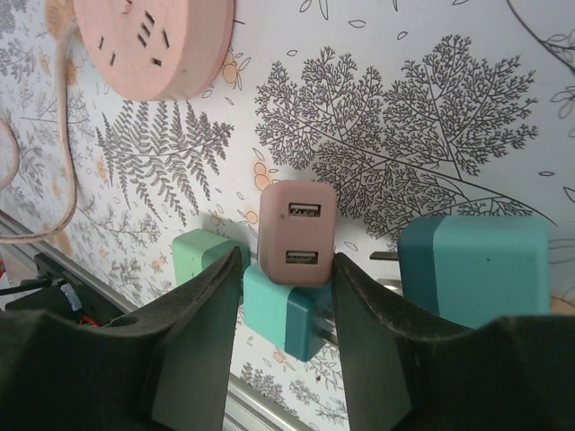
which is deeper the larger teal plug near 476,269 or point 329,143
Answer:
point 329,143
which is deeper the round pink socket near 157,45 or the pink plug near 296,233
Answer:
round pink socket
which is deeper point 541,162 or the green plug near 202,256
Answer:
green plug near 202,256
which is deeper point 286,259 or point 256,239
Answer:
point 256,239
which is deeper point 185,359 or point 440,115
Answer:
point 440,115
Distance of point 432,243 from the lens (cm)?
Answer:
12.0
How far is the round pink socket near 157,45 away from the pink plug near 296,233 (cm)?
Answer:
11.6
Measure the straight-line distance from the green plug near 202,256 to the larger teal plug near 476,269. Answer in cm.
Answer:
14.3
